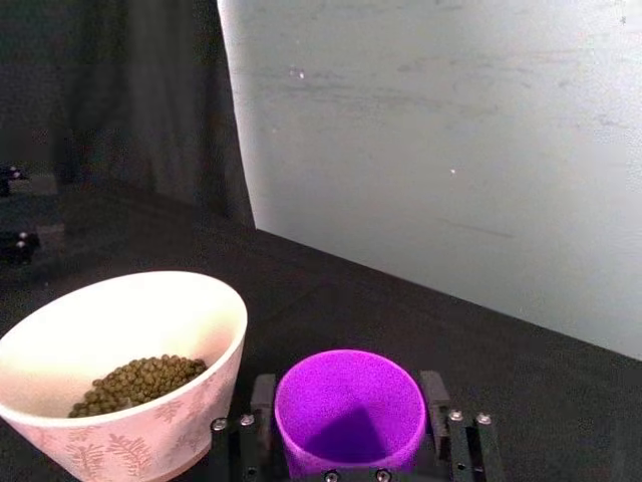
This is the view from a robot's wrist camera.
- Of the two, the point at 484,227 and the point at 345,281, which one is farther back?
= point at 484,227
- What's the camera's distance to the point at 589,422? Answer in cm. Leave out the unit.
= 25.8
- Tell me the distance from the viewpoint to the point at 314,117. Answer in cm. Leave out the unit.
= 79.2
